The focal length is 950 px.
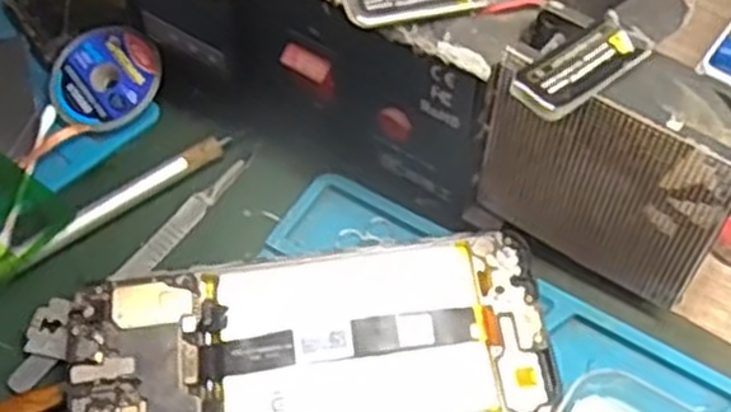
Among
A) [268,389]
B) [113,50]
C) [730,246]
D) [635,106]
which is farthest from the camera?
[113,50]

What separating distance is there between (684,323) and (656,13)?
0.363 ft

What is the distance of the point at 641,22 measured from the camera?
11.32 inches

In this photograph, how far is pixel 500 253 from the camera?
333 mm

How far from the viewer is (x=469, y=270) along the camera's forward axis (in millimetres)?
327

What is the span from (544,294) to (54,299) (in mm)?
173

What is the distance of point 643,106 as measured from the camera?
27.2 centimetres

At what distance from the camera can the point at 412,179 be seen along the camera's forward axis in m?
0.347

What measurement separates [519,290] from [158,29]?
0.564 ft

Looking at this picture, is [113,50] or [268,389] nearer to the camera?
[268,389]

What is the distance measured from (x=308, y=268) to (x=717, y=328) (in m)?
0.145

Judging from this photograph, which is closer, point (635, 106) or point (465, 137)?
point (635, 106)

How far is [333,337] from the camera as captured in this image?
1.030 ft

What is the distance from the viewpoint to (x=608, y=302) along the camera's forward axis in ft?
1.085

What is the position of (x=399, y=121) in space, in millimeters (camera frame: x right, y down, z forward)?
(12, -28, 321)

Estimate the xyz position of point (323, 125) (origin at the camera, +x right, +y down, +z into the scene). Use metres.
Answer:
(-0.016, -0.030, 0.357)

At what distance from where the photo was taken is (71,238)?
34.9cm

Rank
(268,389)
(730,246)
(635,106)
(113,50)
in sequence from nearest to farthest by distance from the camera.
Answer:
(635,106) → (268,389) → (730,246) → (113,50)

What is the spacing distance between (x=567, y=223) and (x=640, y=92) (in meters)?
0.062

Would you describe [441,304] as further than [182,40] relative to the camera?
No

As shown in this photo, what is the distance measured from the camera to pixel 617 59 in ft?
0.915

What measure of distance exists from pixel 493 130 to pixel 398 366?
0.084 m

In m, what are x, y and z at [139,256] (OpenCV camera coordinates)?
(-0.083, 0.019, 0.347)
